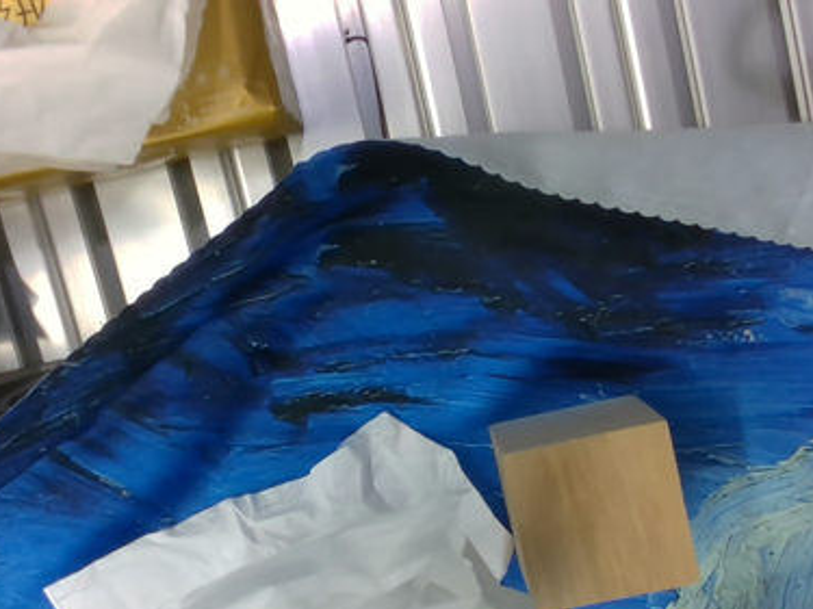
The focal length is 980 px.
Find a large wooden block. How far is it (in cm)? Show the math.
Location: (584, 456)
Edges: (512, 522), (679, 485)
Span in the image = √((679 − 512)² + (522 − 485)²) = 171 px
Physical span ≈ 5.9 cm
Distance = focal length × physical span / span in the image = 980 × 5.9 / 171 = 33.8 cm
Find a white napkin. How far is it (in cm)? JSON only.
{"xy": [363, 549], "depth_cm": 40.0}
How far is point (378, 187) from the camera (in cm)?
37.2
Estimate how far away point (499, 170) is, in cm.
35.9
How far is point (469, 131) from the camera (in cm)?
38.4
